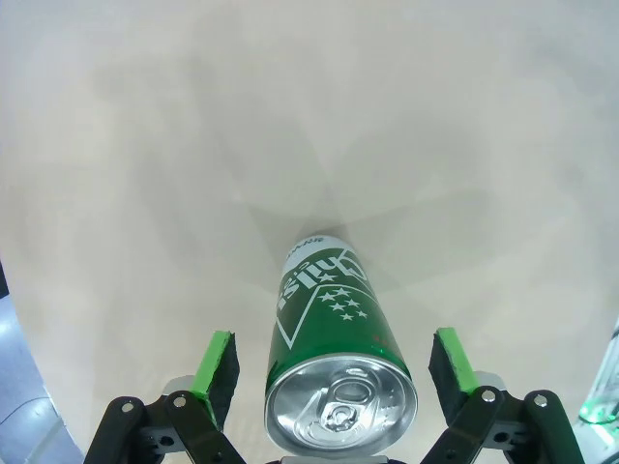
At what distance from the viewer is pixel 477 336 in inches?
9.65

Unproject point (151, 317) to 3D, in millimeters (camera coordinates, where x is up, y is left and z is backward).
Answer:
(-61, 121, -248)

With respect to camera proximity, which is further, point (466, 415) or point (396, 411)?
point (396, 411)

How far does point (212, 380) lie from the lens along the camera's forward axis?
10.5cm

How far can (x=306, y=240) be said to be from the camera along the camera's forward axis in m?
0.214

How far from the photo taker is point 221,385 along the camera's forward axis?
0.114 meters

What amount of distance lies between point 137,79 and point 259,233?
0.441 ft

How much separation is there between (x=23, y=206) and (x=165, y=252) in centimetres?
14.6

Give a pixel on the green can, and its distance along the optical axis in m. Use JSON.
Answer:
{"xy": [321, 291], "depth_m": 0.137}

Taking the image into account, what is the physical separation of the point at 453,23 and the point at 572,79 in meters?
0.103

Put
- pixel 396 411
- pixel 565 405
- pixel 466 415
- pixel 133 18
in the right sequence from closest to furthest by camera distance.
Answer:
pixel 466 415
pixel 396 411
pixel 133 18
pixel 565 405

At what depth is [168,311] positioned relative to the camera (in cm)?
24.6

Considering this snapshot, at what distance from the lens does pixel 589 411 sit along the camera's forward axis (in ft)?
1.392

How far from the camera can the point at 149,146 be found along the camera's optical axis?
0.695ft

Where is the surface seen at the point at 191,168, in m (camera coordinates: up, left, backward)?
(0.045, 0.076, -0.216)

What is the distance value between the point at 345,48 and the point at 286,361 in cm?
17.9

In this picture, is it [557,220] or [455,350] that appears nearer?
[455,350]

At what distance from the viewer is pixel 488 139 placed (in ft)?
0.669
